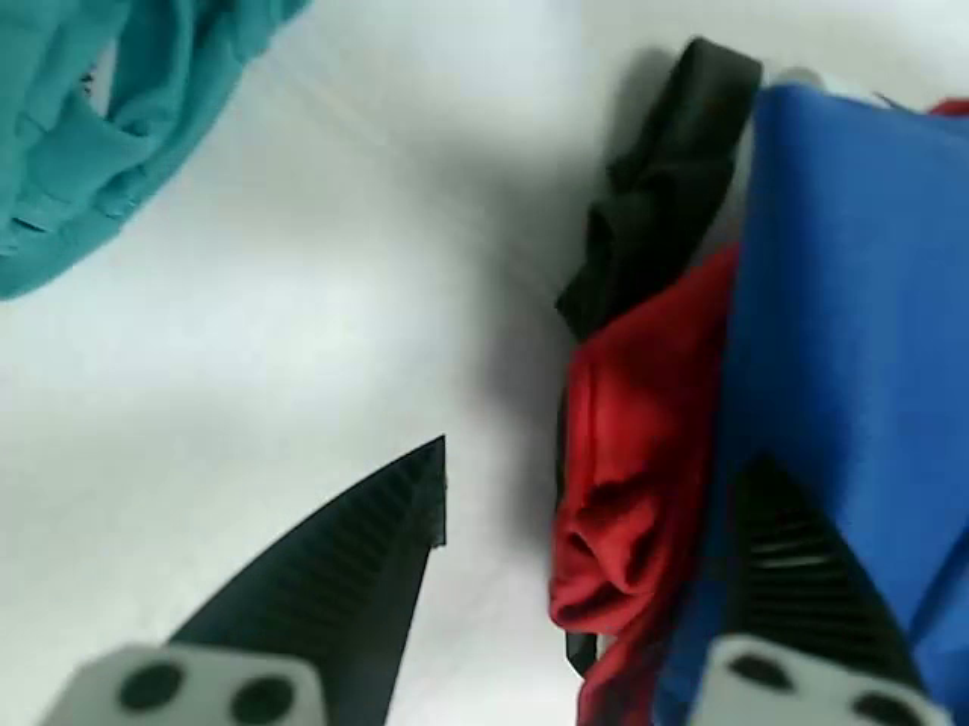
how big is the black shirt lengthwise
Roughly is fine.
Roughly 77mm at its longest.
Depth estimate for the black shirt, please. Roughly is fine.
155mm from the camera.
